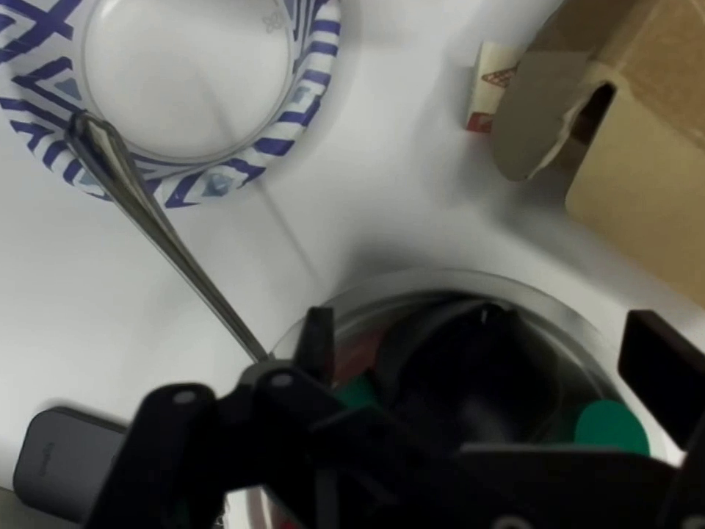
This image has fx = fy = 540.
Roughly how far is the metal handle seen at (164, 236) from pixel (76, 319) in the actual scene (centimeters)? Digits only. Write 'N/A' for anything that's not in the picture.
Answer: 11.8
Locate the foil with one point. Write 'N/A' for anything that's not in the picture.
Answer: N/A
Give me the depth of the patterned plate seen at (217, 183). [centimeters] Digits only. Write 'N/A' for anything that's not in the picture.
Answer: 22.2
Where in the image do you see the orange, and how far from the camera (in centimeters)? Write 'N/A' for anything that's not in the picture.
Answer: N/A
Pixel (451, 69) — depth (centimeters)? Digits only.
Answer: 25.0
